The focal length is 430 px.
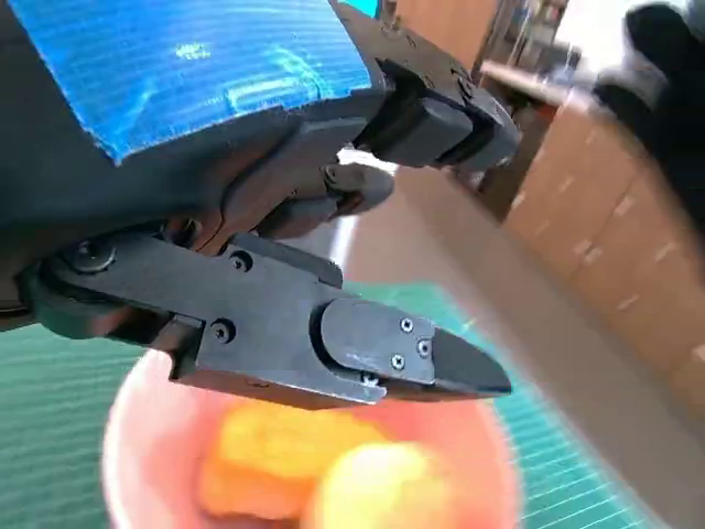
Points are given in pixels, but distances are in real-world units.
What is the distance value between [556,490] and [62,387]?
0.36 metres

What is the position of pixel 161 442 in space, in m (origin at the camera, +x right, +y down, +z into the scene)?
(-0.092, 0.085, 0.208)

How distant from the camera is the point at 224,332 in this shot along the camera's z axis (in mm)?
72

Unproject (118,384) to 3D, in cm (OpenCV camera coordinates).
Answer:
(-16.8, 8.4, 31.0)

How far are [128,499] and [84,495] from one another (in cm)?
11.1

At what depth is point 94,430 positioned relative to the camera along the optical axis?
0.906ft

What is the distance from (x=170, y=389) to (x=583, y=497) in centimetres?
30.5

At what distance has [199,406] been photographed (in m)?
0.24

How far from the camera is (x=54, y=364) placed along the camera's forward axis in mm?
311

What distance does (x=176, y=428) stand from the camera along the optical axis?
0.721ft

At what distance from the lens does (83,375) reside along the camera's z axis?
1.013 ft

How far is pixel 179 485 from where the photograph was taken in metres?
0.21

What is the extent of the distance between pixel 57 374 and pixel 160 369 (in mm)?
149

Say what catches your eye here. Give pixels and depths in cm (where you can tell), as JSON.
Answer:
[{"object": "bun", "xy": [386, 489]}, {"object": "pink bowl", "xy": [144, 442], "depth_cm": 19.5}]

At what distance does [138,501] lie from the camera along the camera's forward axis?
17.2cm
